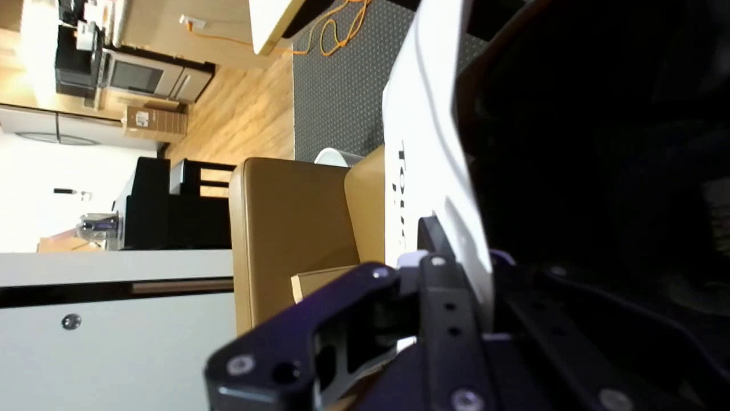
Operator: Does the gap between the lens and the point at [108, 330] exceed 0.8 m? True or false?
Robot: True.
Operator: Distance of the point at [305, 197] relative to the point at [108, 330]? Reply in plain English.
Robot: As the crow flies, the point at [108, 330] to the point at [305, 197] is 1.30 m.
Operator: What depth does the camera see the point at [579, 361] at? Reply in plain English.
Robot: The scene depth at the point at [579, 361] is 0.08 m.
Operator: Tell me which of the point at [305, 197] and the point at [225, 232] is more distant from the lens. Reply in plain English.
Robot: Of the point at [305, 197] and the point at [225, 232], the one with the larger depth is the point at [225, 232].
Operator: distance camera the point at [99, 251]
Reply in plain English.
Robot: The range from the camera to the point at [99, 251] is 1.75 m.
